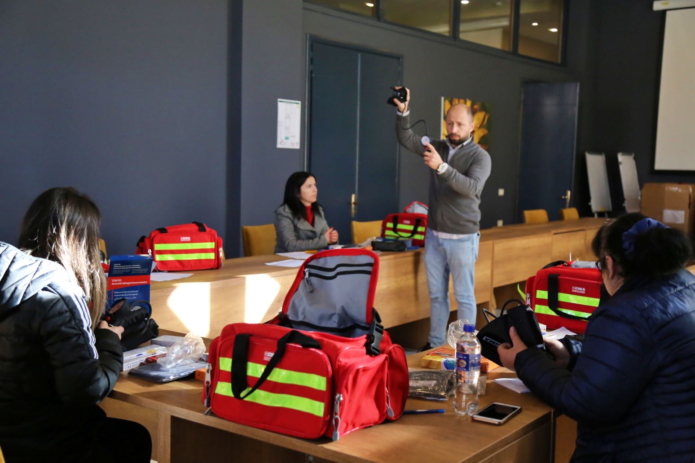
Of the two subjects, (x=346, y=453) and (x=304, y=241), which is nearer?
(x=346, y=453)

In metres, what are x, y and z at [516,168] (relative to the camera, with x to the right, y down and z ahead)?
(2.40, -0.89, 9.37)

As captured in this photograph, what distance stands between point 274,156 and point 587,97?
656 cm

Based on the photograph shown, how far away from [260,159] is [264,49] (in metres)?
0.95

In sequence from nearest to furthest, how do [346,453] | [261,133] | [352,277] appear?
[346,453], [352,277], [261,133]

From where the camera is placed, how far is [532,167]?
9383mm

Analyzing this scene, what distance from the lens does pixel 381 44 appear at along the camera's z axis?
7.04 m

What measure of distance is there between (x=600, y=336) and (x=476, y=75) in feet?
23.7

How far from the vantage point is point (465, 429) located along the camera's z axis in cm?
164

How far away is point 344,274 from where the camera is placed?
6.91 feet

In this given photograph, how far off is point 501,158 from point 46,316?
26.4ft

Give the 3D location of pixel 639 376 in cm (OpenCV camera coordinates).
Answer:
(69, 34, 157)

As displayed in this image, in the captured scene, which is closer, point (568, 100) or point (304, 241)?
point (304, 241)

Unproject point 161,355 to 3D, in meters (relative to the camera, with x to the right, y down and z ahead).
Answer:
(-0.61, 0.41, 2.17)

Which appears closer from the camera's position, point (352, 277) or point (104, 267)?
point (352, 277)

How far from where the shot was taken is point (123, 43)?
4.94 metres

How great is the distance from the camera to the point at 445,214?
425cm

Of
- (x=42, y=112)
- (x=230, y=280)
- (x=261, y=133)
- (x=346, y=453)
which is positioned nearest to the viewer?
(x=346, y=453)

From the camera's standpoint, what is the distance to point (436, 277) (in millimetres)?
4391

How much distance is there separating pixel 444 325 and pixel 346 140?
2923 mm

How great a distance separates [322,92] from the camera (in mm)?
6477

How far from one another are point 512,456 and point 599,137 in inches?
388

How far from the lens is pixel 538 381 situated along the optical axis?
70.8 inches
